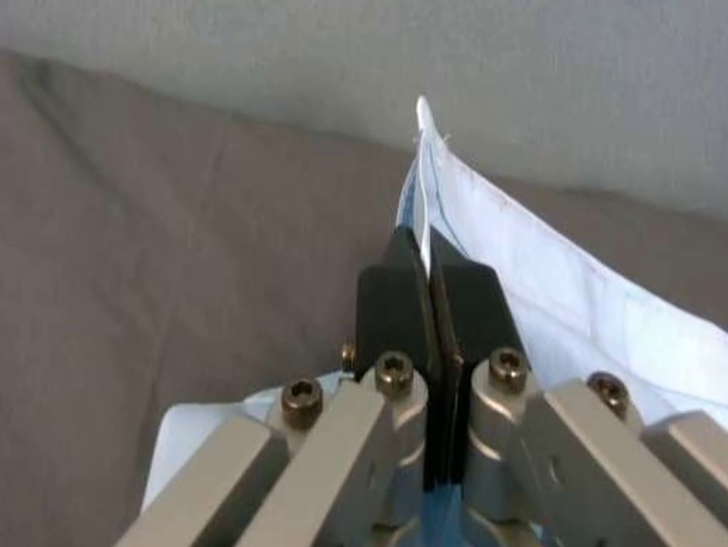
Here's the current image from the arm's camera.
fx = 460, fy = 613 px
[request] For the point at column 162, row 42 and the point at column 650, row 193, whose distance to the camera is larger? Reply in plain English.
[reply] The farther one is the point at column 650, row 193.
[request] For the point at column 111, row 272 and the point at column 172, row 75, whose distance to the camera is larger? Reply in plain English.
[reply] The farther one is the point at column 172, row 75.
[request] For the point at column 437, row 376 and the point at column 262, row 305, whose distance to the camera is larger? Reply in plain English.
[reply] The farther one is the point at column 262, row 305.
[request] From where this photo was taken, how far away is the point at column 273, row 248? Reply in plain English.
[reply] Roughly 8.8in.
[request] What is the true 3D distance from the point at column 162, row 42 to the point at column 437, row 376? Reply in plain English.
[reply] Around 8.8in.
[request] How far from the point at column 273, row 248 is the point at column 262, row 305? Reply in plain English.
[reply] About 1.0in, straight-line.
